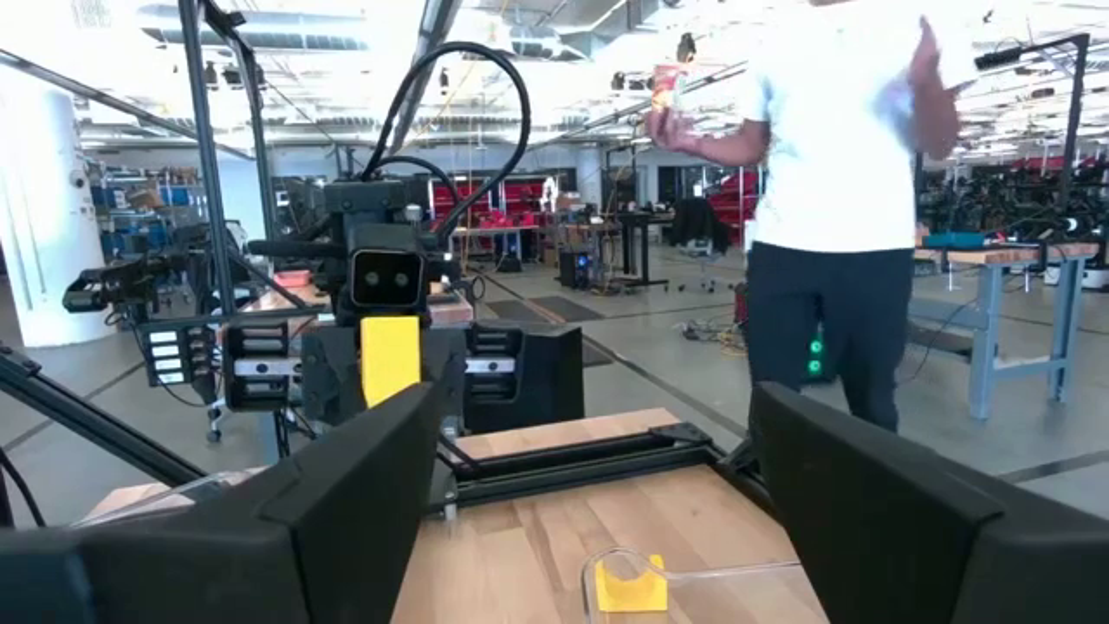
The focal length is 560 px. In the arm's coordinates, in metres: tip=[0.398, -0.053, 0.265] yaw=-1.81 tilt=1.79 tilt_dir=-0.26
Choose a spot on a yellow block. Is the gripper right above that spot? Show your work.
Yellow block: at (628, 585)
Where the gripper would land: below the image
Error right in the image ≈ 0.036 m
Error up in the image ≈ 0.303 m
Image right, in the arm's axes = (cos(yaw), sin(yaw)) = (cos(-1.81), sin(-1.81)) = (-0.237, -0.972)
Image up, in the arm's axes = (-sin(yaw), cos(yaw)) = (0.972, -0.237)
Move = error right · image right + error up · image up = 0.036 · (-0.237, -0.972) + 0.303 · (0.972, -0.237) = (0.286, -0.107) m
Goal = tip + move = (0.398, -0.053) + (0.286, -0.107) = (0.684, -0.160) m
Distance to move = √(0.286² + (-0.107)²) = 0.305 m
Lined up (within 0.02 m)? 0.305 ≥ 0.02, so no
